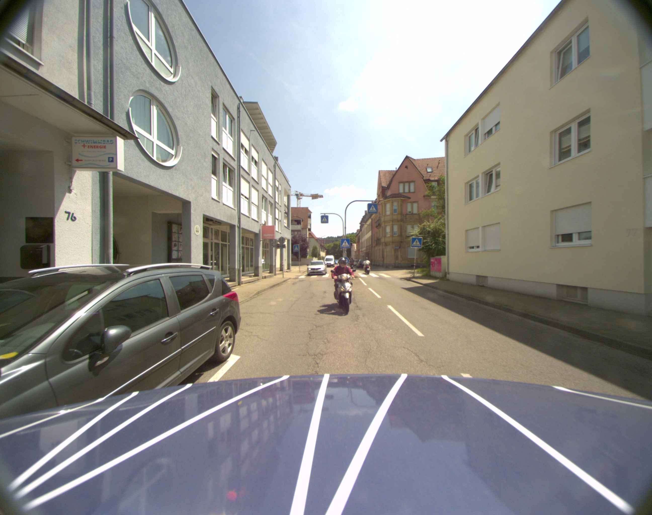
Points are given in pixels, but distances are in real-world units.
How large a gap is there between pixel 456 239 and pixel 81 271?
53.9ft

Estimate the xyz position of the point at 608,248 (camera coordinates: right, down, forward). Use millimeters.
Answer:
(7691, -307, 6268)

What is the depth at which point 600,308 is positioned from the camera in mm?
6509

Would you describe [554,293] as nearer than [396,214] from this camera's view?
Yes

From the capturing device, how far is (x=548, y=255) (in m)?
8.04

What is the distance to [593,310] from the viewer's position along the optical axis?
21.9 feet

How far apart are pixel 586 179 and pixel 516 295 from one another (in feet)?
15.5

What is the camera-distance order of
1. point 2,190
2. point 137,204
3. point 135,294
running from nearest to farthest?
point 135,294 < point 2,190 < point 137,204

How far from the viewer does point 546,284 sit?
8132 mm

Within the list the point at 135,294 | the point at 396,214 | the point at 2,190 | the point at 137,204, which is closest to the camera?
the point at 135,294

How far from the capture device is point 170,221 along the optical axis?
32.9ft

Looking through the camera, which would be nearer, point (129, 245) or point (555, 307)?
point (555, 307)

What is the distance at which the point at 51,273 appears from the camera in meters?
4.34

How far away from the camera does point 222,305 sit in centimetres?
370

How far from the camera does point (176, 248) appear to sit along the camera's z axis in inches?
400

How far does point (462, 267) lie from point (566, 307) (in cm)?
612

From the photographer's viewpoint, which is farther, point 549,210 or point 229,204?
point 229,204

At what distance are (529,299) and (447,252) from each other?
6921 mm

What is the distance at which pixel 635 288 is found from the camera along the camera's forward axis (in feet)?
18.8

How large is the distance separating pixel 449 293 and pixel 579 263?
455cm

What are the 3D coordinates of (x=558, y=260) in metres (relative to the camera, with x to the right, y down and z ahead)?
(7.76, 0.02, 7.70)

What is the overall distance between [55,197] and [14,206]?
647 millimetres

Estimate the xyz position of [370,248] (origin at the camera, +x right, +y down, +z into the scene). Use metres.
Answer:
(10.53, -2.94, 56.12)
